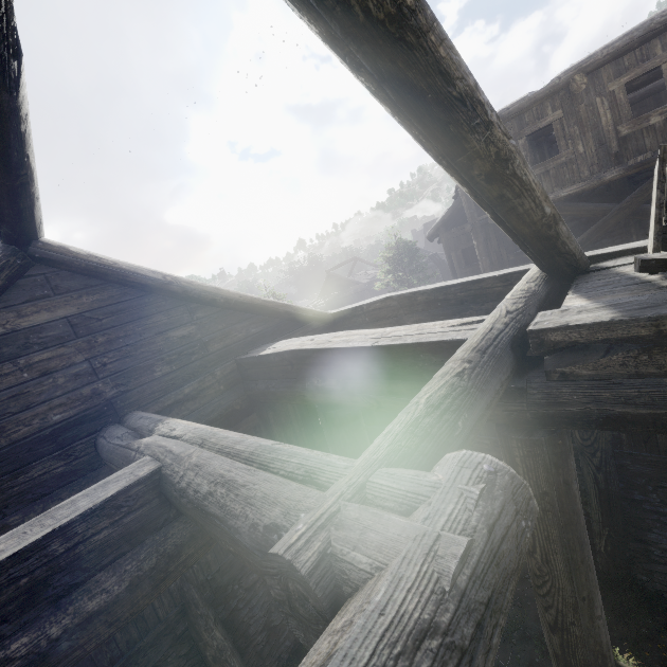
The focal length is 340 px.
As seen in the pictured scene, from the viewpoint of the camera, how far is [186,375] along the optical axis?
5242 mm

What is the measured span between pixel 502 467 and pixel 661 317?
155 centimetres

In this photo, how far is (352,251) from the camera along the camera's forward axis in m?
59.6

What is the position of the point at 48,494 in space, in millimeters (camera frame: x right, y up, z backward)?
(-3254, -1842, -3874)

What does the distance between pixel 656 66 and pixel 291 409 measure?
1194cm

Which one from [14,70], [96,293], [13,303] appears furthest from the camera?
[96,293]

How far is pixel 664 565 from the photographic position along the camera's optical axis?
508 centimetres

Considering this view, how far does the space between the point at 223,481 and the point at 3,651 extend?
148 centimetres

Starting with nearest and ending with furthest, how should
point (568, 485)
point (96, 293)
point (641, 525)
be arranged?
point (568, 485) → point (96, 293) → point (641, 525)

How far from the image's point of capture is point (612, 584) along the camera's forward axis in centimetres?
554

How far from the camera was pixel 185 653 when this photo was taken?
4973 mm

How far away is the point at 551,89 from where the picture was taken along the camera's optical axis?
31.6 feet

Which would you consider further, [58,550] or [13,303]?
[13,303]

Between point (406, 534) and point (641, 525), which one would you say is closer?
point (406, 534)

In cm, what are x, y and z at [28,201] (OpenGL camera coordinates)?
(-310, 133, -343)

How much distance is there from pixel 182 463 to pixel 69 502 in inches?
32.3

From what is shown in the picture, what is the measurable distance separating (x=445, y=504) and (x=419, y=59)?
202 centimetres

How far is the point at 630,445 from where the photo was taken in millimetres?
4740

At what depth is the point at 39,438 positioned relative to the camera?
13.1 feet

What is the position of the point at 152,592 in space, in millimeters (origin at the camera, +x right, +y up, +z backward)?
(-1230, -1764, -2319)

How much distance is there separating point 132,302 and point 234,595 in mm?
4974

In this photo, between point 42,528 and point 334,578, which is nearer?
point 334,578

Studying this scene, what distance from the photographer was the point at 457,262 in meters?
17.8
